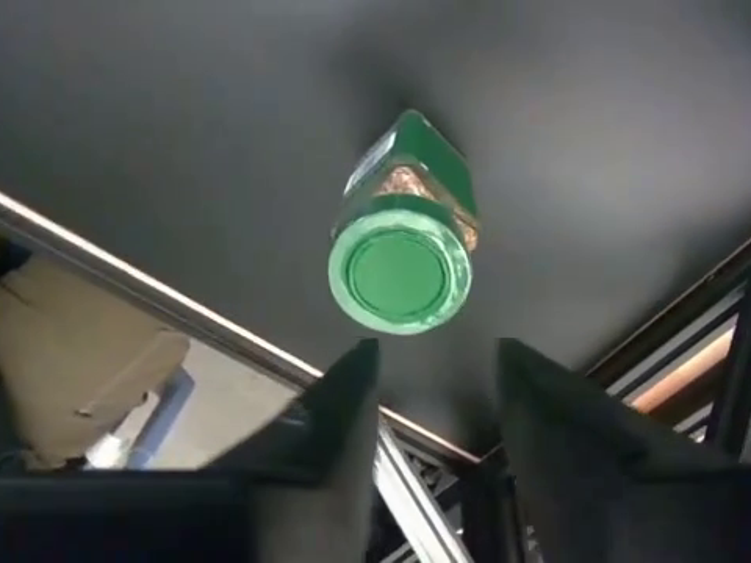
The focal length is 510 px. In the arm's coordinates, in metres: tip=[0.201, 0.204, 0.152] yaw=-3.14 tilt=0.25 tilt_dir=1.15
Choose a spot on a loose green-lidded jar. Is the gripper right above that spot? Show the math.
Loose green-lidded jar: pixel (401, 274)
Going straight down, the gripper lands at: (455, 250)
Gap right in the image: about -0.015 m
Gap up in the image: about -0.007 m
Image right, in the arm's axes = (cos(yaw), sin(yaw)) = (cos(-3.14), sin(-3.14)) = (-1.000, -0.002)
Image up, in the arm's axes = (-sin(yaw), cos(yaw)) = (0.002, -1.000)
Move = gap right * image right + gap up * image up = -0.015 * (-1.000, -0.002) + (-0.007) * (0.002, -1.000) = (0.015, 0.007) m
Goal = tip + move = (0.201, 0.204) + (0.015, 0.007) = (0.216, 0.211) m
Length of the move = sqrt(0.015^2 + 0.007^2) = 0.017 m
Lined up (within 0.02 m)? 0.017 < 0.02, so yes
